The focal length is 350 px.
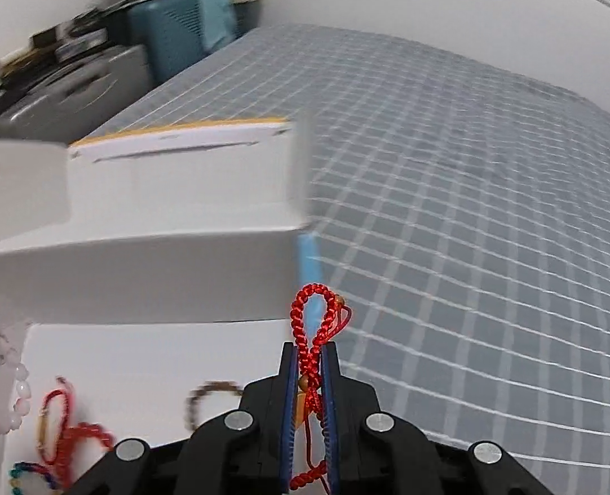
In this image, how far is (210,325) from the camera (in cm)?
32.9

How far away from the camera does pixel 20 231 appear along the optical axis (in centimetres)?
31.3

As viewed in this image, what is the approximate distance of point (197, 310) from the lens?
0.315 meters

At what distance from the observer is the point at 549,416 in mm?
254

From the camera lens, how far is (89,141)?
434 mm

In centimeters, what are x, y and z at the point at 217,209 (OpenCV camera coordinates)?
(-12.0, -5.4, 46.8)

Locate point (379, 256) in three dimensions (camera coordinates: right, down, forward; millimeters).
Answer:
(87, 10, 405)

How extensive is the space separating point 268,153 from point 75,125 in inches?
22.68

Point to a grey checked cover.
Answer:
[501, 240]

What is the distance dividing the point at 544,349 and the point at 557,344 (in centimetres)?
2.4

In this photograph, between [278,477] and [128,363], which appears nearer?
[278,477]

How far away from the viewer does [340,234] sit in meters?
0.430

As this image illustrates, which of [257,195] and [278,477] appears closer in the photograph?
[278,477]

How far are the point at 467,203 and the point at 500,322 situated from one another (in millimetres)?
220

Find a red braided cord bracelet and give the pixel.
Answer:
(316, 319)

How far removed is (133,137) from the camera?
437 mm

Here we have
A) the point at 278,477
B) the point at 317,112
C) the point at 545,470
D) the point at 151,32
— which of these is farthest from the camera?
the point at 151,32

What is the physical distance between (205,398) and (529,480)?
282 mm

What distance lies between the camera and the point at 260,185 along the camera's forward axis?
46.9 centimetres
